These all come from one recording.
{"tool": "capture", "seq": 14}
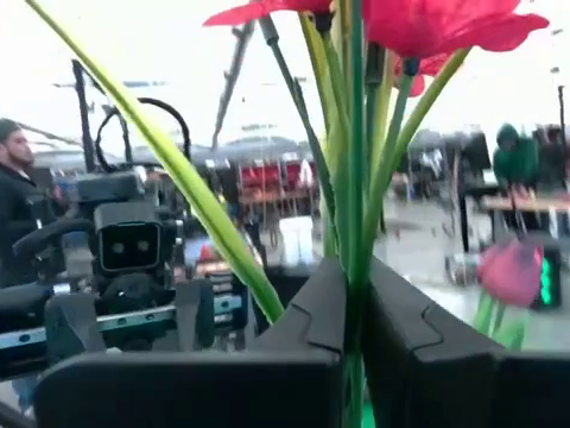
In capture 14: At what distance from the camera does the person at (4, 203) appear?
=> 202.5 centimeters
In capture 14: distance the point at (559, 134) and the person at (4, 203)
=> 392.4 centimeters
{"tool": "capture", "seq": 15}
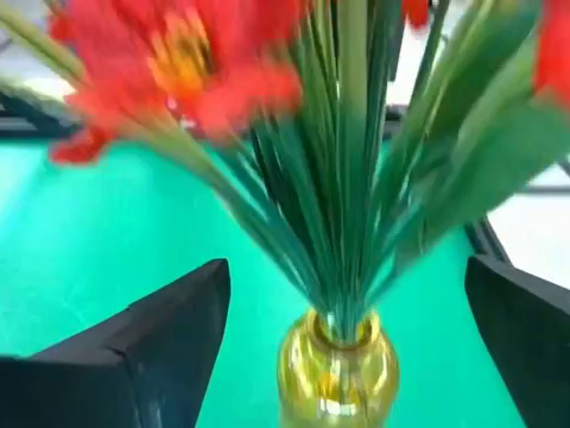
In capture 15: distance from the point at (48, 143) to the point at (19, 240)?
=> 19.0 centimeters
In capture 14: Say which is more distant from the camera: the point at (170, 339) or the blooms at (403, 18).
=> The point at (170, 339)
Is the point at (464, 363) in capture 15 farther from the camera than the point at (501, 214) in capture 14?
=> No
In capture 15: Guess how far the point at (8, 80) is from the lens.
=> 50.4 centimeters
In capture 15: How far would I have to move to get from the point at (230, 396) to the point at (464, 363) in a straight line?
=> 17.7 centimeters
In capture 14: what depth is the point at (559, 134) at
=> 304.5 centimeters
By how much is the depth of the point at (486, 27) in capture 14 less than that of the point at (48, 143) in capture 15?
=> 44.4 centimeters
